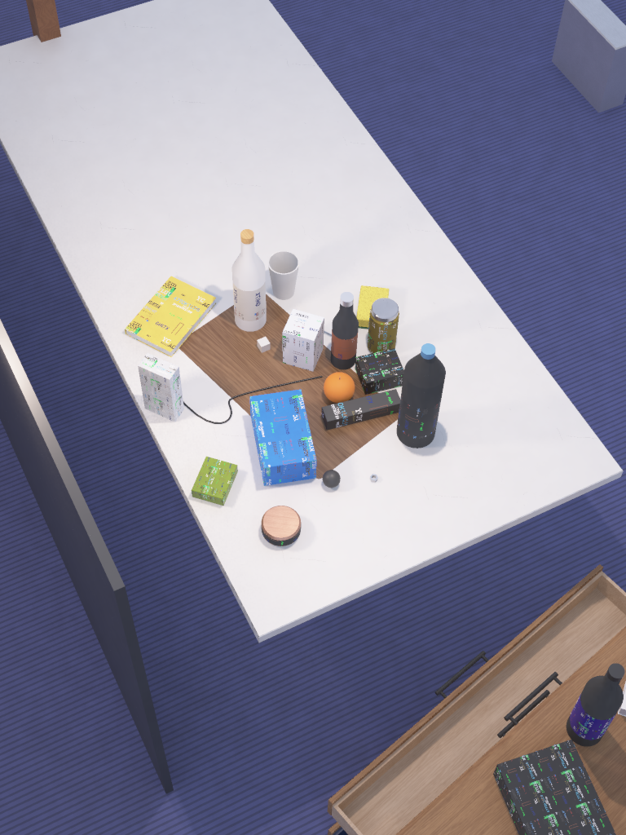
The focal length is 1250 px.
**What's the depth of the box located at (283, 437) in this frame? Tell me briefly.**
The box located at (283, 437) sits about 2.74m away.

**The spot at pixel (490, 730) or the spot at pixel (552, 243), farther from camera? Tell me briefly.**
I think the spot at pixel (552, 243).

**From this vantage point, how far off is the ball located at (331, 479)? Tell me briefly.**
Somewhere near 2.73m.

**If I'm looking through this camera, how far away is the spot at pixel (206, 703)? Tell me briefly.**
About 3.12m.

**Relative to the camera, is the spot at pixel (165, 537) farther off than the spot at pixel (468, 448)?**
yes

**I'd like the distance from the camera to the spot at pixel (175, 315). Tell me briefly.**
Depth: 3.00m.

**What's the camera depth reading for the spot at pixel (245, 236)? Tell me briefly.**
About 2.77m from the camera.

